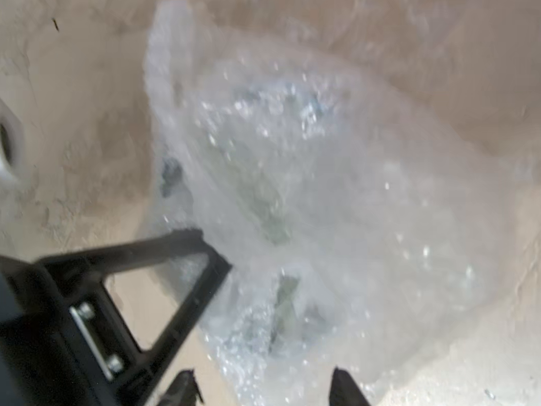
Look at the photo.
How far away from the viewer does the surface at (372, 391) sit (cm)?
18.5 centimeters
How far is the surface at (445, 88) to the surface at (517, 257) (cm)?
8.1 centimeters
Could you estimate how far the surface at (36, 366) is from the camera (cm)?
10.8 centimeters
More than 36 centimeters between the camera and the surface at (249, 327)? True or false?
False
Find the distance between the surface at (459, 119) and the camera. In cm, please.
16.9 centimeters
